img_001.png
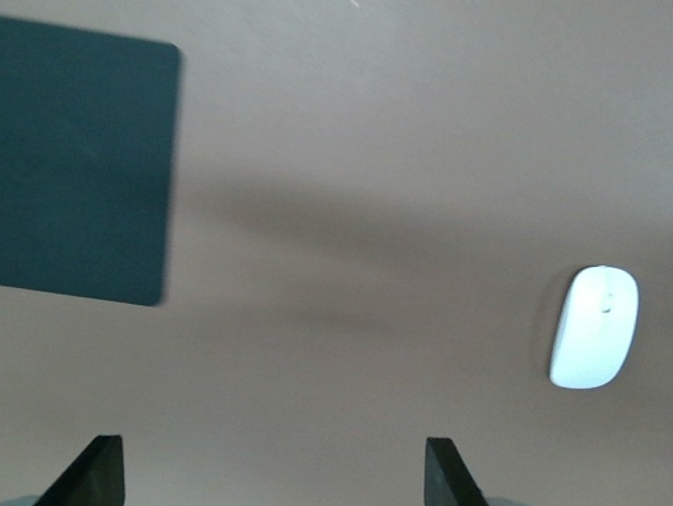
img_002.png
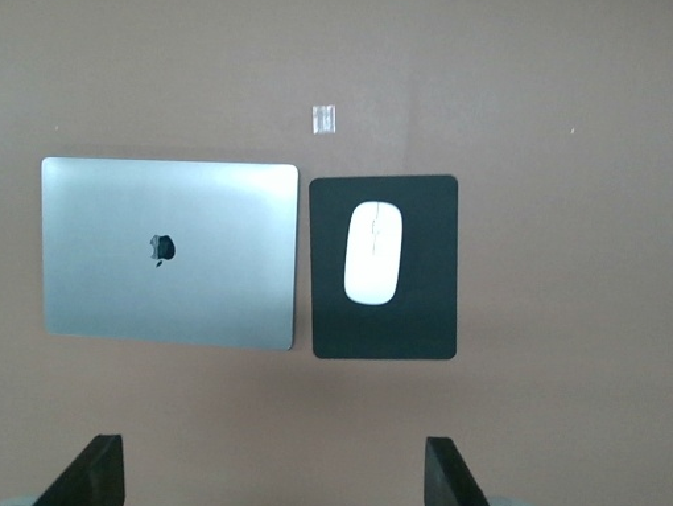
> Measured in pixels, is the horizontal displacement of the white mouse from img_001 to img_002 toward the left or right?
Left
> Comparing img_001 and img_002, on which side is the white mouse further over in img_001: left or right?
Right
